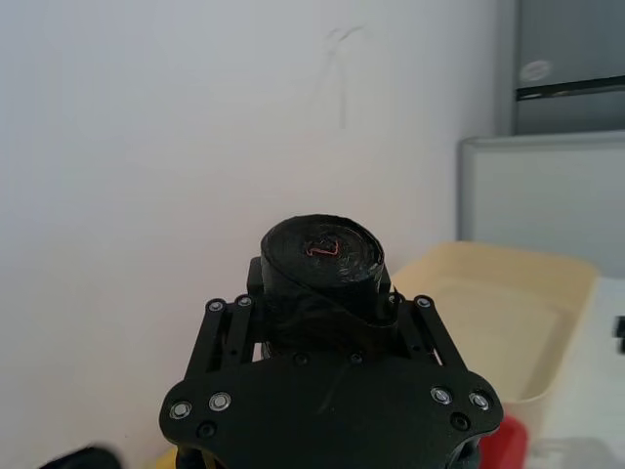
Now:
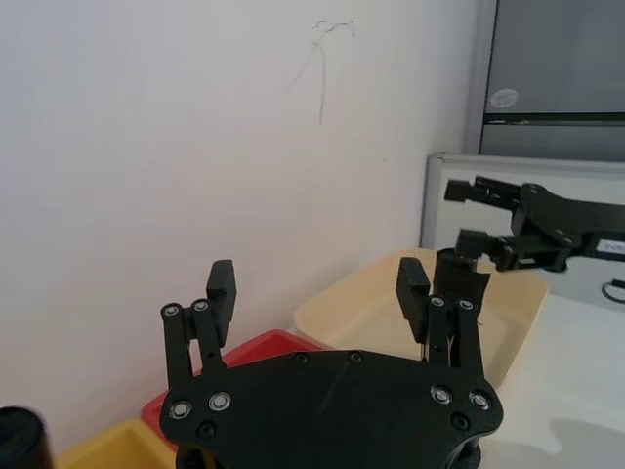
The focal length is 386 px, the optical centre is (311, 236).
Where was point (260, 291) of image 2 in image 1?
hidden
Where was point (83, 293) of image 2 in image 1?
[185, 290]
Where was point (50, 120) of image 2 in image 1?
[147, 145]
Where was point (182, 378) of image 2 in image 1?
on the gripper
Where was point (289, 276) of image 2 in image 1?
hidden
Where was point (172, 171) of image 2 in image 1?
[248, 175]
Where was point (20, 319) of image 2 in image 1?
[140, 315]
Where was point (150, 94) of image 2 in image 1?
[225, 108]
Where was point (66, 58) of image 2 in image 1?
[155, 89]
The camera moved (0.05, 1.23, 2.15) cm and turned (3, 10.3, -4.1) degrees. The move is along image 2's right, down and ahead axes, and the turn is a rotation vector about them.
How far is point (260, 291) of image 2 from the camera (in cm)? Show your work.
Match in image 1: hidden, so can't triangulate
Depth ≈ 54.5 cm
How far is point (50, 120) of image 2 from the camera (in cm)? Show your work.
Match in image 1: (147, 145)
Lens distortion: small
Corrected for the turn = (147, 145) rotated by (-3, -10.3, 4.1) degrees = (67, 143)
Disparity in y = 143 − 120 = 23 px
Pixels from centre = 143 − 236 = -93 px
Depth = (focal length × move down − pixels from centre × move ahead) ÷ disparity = (386 × 1.23 − (-93) × 2.15) ÷ 23 = (474.78 − (-199.95)) ÷ 23 = 674.73 ÷ 23 = 29.3 cm
